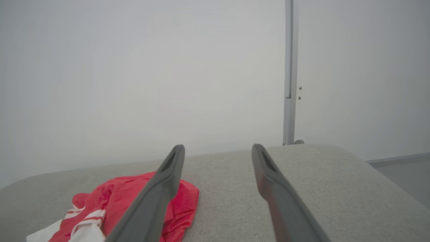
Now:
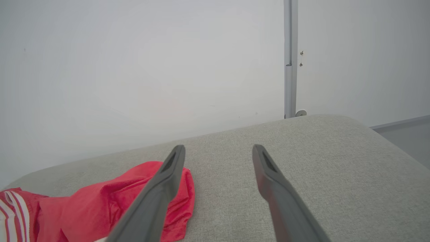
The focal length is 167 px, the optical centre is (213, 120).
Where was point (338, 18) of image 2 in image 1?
[334, 60]
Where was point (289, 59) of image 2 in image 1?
[289, 92]
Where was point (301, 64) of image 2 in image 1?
[299, 98]
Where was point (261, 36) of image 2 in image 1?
[264, 70]
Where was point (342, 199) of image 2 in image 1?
[332, 221]
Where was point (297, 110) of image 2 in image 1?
[295, 139]
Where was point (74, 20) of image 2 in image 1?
[102, 42]
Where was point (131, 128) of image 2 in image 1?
[136, 143]
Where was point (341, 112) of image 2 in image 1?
[338, 145]
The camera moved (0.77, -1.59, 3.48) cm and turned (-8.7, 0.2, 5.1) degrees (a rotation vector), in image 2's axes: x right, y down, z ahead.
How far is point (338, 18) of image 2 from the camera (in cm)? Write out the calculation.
Same point in image 1: (334, 60)
Lens distortion: too large to triangulate
Depth: about 55.9 cm
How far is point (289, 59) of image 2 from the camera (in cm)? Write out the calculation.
Same point in image 1: (289, 92)
Lens distortion: small
With the camera's turn undone = (289, 92) rotated by (8.7, -0.2, -5.1) degrees = (287, 58)
Disparity in x = 287 - 289 = -2 px, too small to triangulate
Depth: about 60.3 cm
